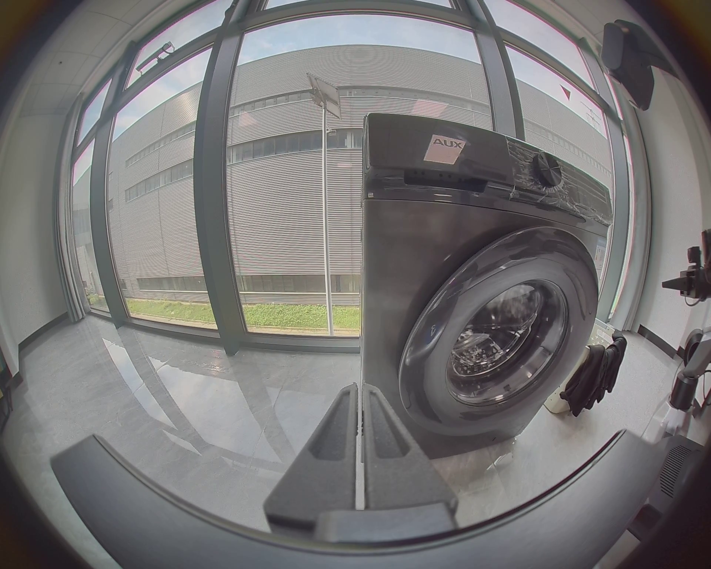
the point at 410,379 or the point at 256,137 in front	the point at 410,379
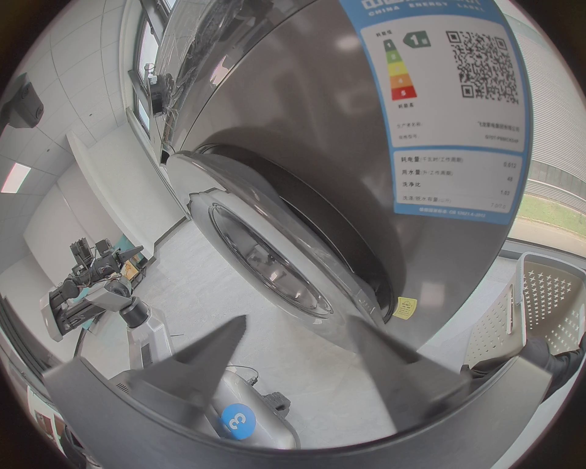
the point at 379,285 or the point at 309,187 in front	the point at 309,187
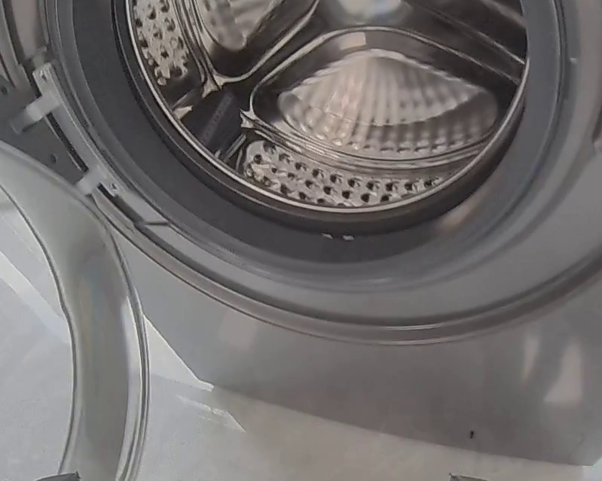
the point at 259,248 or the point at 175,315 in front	the point at 259,248
